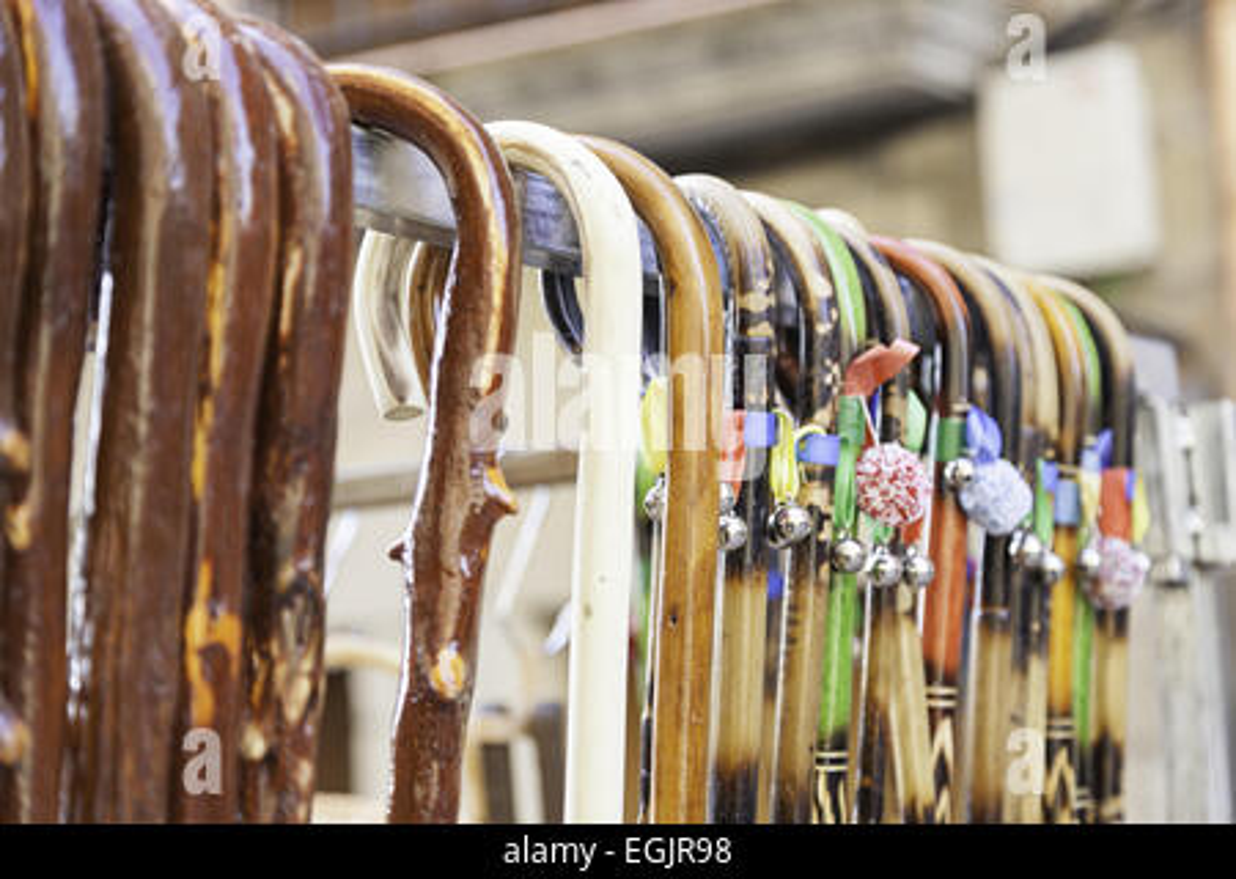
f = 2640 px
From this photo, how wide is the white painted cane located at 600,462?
Roughly 0.7 inches.
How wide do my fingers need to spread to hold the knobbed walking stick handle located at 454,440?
It's about 0.8 inches across.
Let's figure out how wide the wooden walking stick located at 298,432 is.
It's about 0.9 inches across.
